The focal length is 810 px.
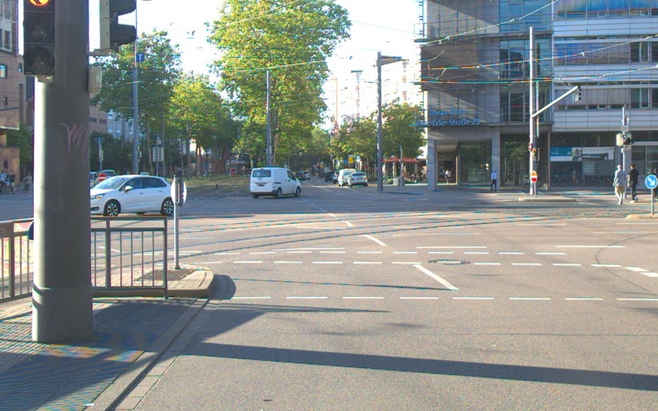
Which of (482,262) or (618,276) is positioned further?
(482,262)

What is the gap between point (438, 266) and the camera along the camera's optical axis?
13.5 m

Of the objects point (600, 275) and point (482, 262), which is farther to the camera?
point (482, 262)

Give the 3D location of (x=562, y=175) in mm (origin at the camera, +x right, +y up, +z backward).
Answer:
(18156, 2208, -62212)

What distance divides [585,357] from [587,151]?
5781 centimetres

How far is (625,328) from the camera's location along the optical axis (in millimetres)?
8152

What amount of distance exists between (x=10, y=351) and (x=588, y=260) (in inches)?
412

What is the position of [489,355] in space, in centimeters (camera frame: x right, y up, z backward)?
(139, -124, -702)

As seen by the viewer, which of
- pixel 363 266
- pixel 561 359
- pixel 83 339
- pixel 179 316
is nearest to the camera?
pixel 561 359

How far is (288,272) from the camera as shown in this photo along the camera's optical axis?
12608 mm

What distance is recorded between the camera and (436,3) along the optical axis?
62.8 m

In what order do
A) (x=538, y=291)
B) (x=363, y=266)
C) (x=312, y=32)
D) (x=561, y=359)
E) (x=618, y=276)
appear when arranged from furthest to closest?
(x=312, y=32)
(x=363, y=266)
(x=618, y=276)
(x=538, y=291)
(x=561, y=359)

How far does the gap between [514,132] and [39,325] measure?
6155 cm

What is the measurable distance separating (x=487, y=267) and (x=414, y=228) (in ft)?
30.4

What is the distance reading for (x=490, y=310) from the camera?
9144 mm

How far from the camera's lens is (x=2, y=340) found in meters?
7.58

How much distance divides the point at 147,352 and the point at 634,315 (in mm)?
5333

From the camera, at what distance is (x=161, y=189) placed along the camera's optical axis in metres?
30.4

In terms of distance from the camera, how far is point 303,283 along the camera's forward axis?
11348 mm

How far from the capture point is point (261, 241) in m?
18.7

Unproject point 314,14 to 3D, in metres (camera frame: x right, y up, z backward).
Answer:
(-1.23, 15.63, -68.67)

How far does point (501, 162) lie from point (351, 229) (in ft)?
172

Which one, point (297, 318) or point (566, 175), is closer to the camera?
point (297, 318)
